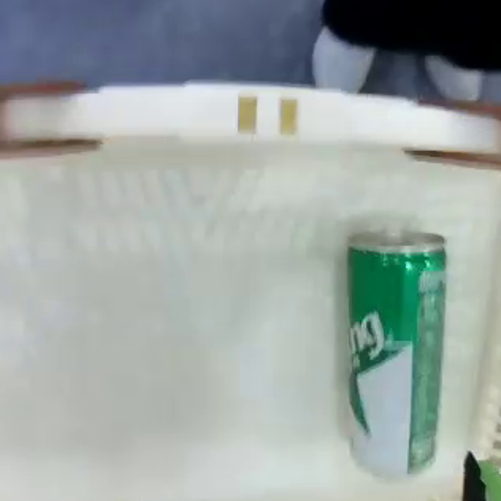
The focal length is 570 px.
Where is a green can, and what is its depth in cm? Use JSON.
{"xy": [398, 351], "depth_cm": 29.0}
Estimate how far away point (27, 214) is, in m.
0.278
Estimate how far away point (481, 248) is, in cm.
32.4
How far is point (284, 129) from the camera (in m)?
0.101
